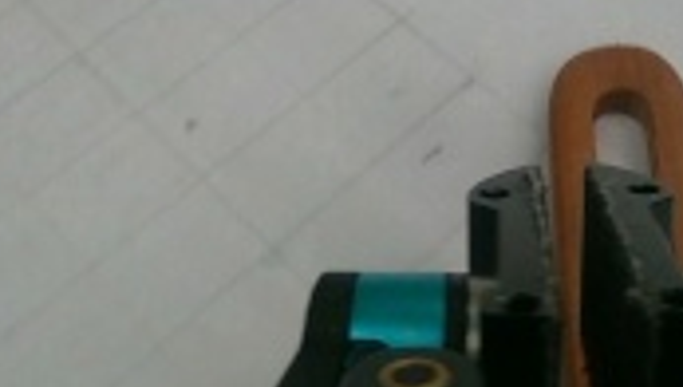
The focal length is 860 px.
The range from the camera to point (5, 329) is 6in.
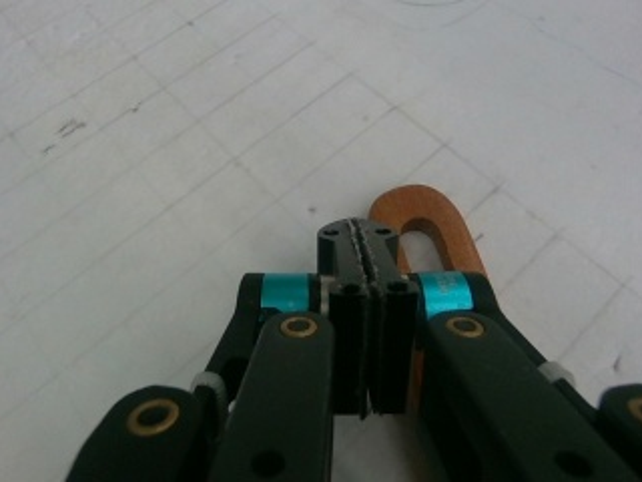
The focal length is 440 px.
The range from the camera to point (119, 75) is 6in.
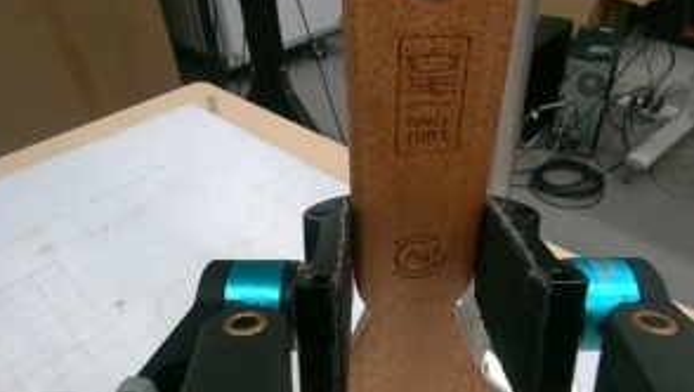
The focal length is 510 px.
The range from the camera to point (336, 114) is 84in.
